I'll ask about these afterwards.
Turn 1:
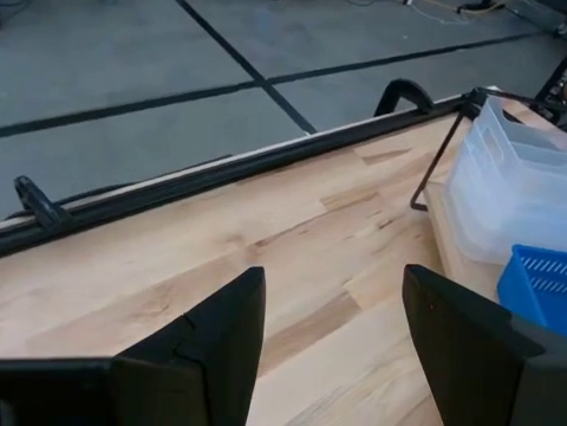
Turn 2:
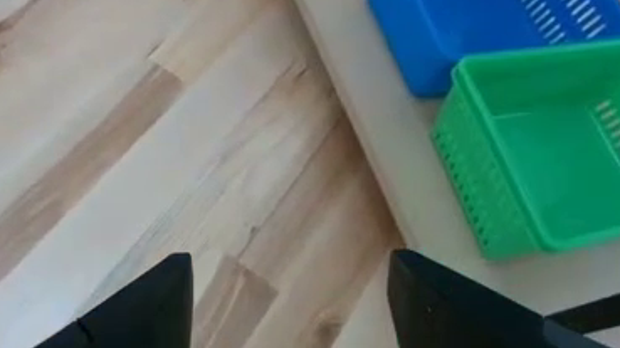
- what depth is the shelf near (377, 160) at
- 0.35m.
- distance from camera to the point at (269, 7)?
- 0.44m.
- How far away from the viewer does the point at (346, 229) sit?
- 0.37m.
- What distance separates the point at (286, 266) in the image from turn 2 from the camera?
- 0.34m.
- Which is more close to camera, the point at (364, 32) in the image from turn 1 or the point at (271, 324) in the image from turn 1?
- The point at (271, 324) in the image from turn 1.
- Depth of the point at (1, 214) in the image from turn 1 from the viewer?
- 1.40m.
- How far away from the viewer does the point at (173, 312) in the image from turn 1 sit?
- 0.37m.
